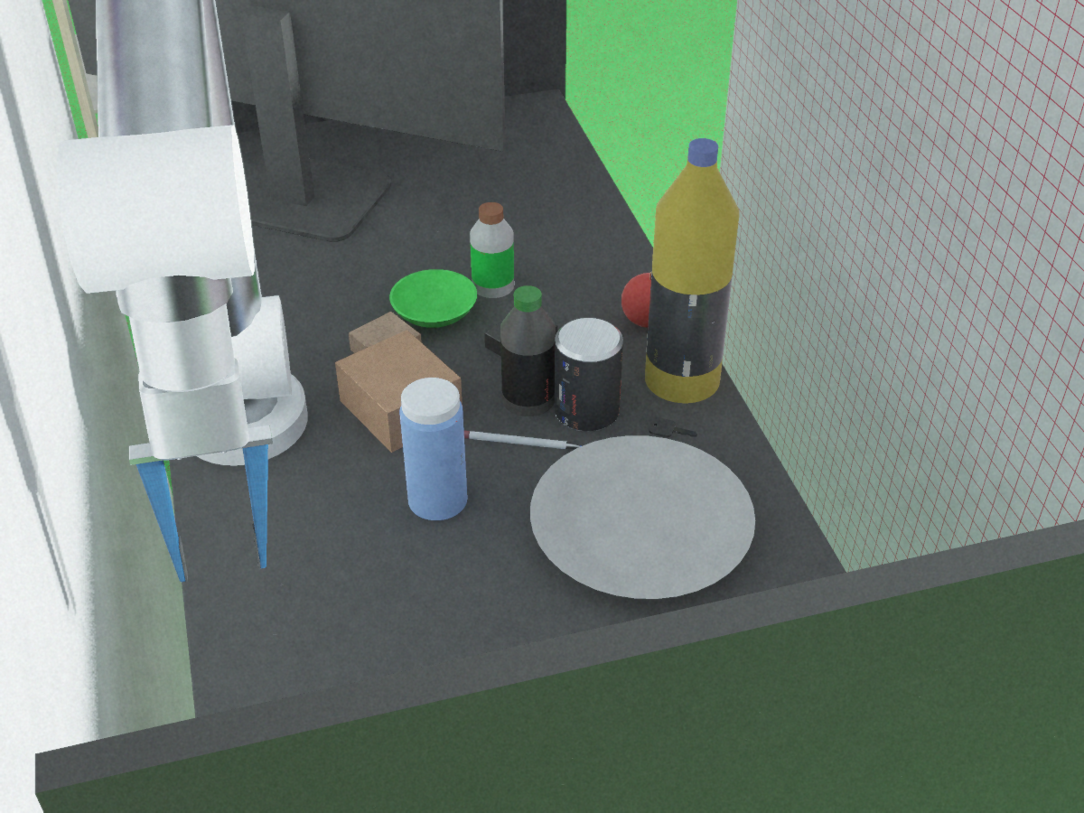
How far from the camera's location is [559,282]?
170.0 centimetres

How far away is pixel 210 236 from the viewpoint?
2.986 ft

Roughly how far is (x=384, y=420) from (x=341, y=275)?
339 millimetres

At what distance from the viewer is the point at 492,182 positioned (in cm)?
187.7

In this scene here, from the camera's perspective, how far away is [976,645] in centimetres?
68.3

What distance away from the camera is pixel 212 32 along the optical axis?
125.1 cm

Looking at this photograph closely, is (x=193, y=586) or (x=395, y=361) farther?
(x=395, y=361)

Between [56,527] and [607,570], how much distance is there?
20.48 inches

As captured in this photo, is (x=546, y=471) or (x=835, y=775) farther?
(x=546, y=471)

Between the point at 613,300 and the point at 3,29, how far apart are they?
757mm

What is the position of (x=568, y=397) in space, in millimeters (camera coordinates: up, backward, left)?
(10, -1459, -29)

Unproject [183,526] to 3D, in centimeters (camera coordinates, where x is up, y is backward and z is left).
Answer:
(-12.4, -138.2, 37.2)

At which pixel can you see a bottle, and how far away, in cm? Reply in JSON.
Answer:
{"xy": [527, 355], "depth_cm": 144.9}

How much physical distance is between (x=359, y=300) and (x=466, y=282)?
137 millimetres

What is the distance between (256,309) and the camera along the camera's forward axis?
1390mm

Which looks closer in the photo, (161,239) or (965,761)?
(965,761)

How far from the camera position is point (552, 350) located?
1465 millimetres

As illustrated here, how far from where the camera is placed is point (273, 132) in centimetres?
175.0
